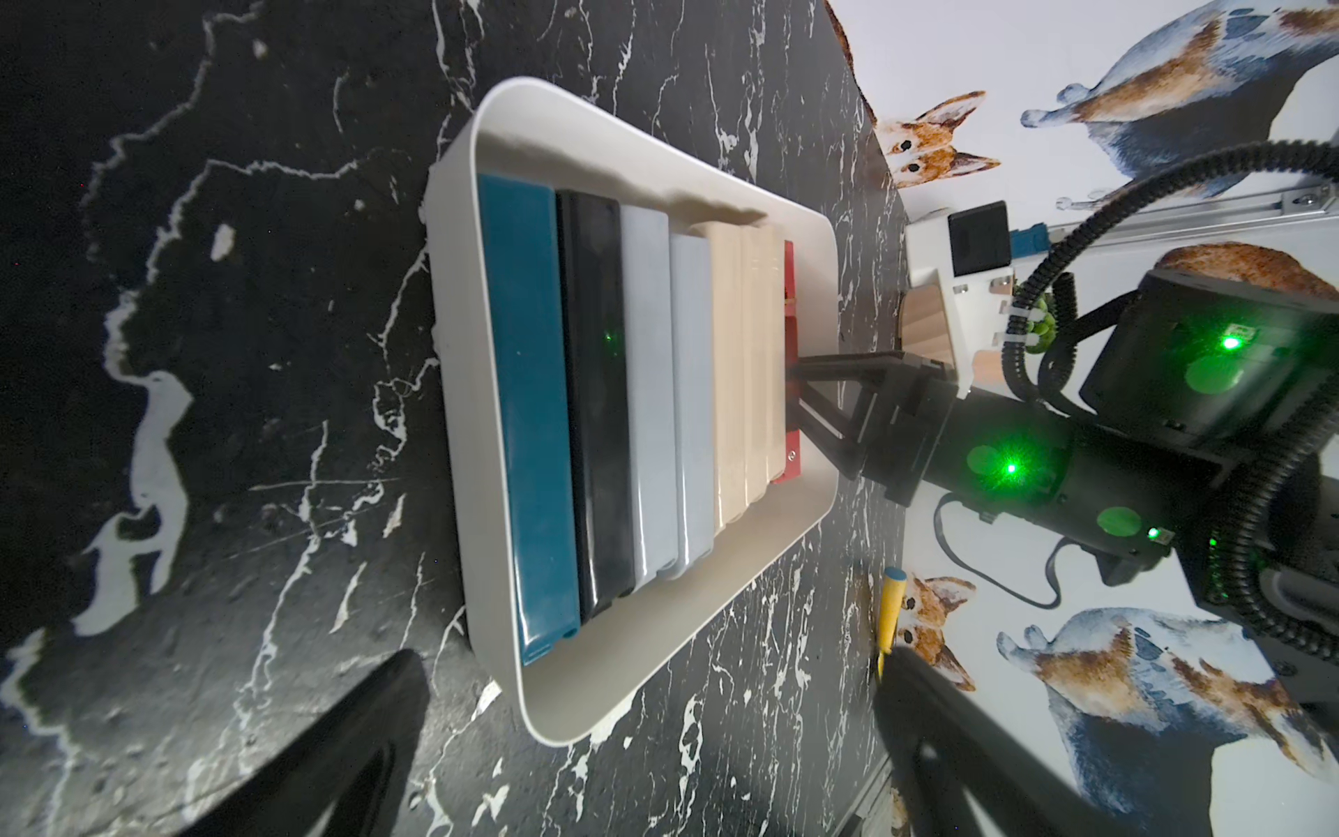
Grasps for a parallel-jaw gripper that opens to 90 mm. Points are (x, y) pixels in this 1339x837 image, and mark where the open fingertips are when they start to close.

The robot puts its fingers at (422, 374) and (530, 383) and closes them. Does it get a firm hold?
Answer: Yes

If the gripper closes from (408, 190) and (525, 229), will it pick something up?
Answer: No

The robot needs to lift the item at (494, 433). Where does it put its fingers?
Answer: [[440, 453], [527, 432]]

